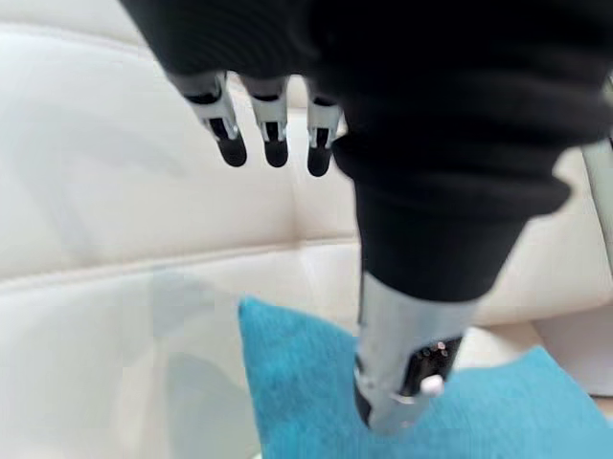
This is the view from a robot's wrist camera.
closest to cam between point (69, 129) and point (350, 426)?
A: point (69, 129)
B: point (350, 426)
B
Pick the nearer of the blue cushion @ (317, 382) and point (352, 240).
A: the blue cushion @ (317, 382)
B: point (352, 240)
A
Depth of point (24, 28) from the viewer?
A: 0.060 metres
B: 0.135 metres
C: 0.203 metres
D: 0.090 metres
C
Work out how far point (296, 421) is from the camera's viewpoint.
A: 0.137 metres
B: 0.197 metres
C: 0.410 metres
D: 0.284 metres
A
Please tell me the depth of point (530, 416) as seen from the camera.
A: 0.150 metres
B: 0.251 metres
A
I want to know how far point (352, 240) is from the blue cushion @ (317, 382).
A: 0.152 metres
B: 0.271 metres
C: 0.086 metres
B
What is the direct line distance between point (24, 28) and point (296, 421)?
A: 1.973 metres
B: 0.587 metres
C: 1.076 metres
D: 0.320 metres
D
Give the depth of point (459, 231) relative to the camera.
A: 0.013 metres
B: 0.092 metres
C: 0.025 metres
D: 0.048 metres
D
